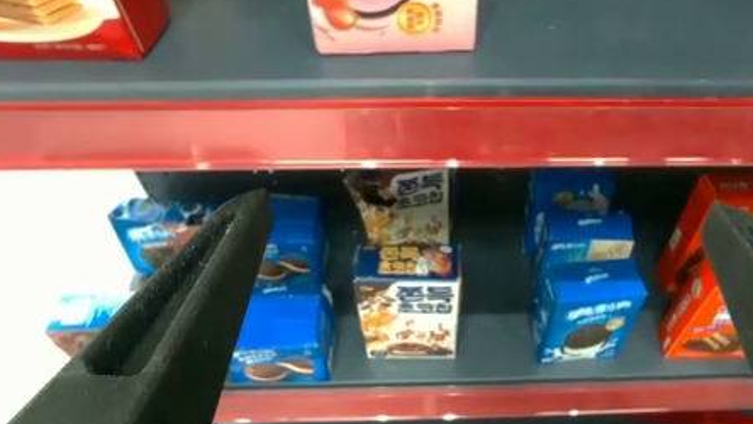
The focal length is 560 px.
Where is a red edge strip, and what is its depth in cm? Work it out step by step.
Location: (501, 131)
Edges: (442, 99), (442, 164)
Apparent span = 164 − 99 = 65 px
Physical span ≈ 3.6 cm
Depth = focal length × physical span / apparent span = 560 × 3.6 / 65 = 31.0 cm
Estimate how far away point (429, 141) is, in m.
0.31
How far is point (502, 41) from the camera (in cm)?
34.0
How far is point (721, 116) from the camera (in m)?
0.31
